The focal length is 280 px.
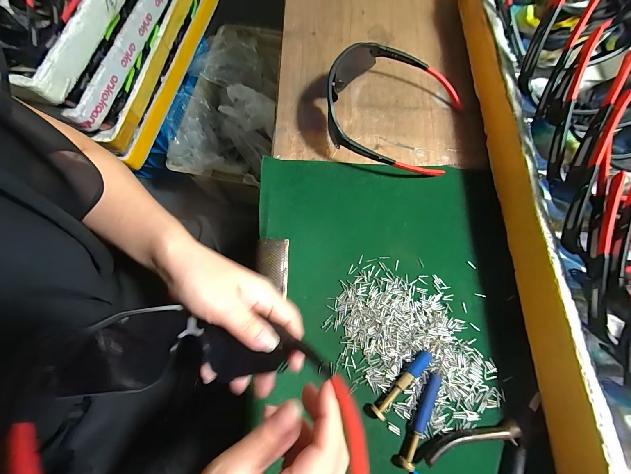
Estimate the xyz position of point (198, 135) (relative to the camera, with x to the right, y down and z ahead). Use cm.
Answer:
(-36.9, -32.0, 86.7)

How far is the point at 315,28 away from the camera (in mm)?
404

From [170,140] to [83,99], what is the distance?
295 mm

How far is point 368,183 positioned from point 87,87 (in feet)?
2.021

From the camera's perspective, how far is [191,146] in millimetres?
853

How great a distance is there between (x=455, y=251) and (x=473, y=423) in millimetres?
172

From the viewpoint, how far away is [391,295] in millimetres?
301

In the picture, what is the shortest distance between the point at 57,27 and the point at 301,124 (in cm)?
47.0

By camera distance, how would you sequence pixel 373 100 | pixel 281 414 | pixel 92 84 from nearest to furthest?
pixel 281 414, pixel 373 100, pixel 92 84

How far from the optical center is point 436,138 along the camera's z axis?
361 millimetres

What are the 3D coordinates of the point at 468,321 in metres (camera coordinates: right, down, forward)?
(0.164, 0.091, 0.295)

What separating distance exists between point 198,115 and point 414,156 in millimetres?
822

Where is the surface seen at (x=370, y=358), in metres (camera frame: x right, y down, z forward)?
(0.056, 0.125, 0.283)

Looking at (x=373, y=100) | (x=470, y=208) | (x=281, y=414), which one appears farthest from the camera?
(x=373, y=100)

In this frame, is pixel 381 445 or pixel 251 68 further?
pixel 251 68

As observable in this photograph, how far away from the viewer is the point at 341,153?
0.351 m

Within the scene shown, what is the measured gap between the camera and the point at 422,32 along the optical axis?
0.421 meters

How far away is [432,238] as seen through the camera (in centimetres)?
32.1

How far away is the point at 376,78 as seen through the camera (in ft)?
1.283

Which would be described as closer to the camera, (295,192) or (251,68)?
(295,192)

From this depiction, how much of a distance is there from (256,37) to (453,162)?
970 millimetres

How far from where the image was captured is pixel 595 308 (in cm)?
23.2

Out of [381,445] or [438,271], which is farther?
[438,271]
